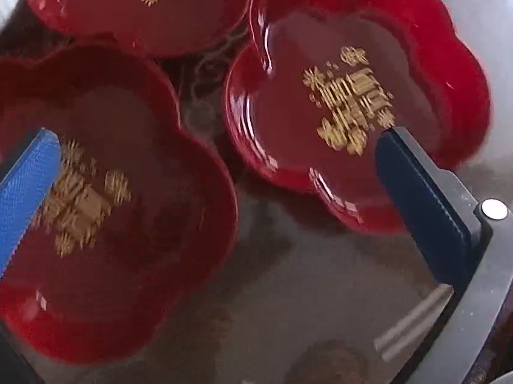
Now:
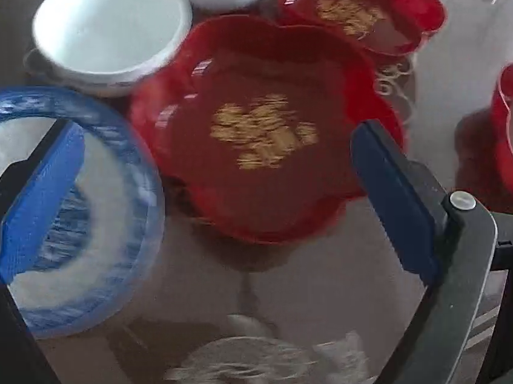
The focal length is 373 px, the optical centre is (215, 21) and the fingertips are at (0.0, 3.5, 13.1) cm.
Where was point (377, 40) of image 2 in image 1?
[187, 1]
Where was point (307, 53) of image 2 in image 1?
[80, 83]
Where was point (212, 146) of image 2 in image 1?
[29, 236]
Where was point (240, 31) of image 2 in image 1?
out of view
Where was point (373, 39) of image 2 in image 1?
out of view
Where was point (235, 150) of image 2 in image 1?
[50, 234]
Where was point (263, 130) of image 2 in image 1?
[67, 200]
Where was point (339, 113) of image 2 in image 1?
[148, 147]
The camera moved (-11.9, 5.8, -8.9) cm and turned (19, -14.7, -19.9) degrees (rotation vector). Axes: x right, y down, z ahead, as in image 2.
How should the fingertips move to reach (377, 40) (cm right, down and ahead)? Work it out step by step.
Match in image 1: (187, 1)
Lens distortion: too large to triangulate
Depth by eye ≈ 34.3 cm
Right of the camera ≈ 15.9 cm
Down from the camera ≈ 1.8 cm
Offset = (right, down, depth) - fingertips = (15.9, 1.8, 34.3) - (0.0, 3.5, 13.1) = (15.9, -1.7, 21.2) cm
Between the fingers? no
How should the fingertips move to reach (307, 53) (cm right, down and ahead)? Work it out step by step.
Match in image 1: (80, 83)
Lens distortion: small
Corrected for the turn = (80, 83) rotated by (-19, 14.7, 19.9) degrees = (138, 174)
Disparity in x = 138 - 307 = -169 px
Pixels from centre = 138 - 215 = -77 px
Depth = (focal length * move right - pixels from centre * move ahead) / disparity = (373 * (-11.9) - (-77) * (-8.9)) / (-169) = (-4438.7 - 685.3) / (-169) = -5124 / (-169) = 30.3 cm
Right of the camera ≈ 7.6 cm
Down from the camera ≈ 2.7 cm
Offset = (right, down, depth) - fingertips = (7.6, 2.7, 30.3) - (0.0, 3.5, 13.1) = (7.6, -0.8, 17.2) cm
Between the fingers? no
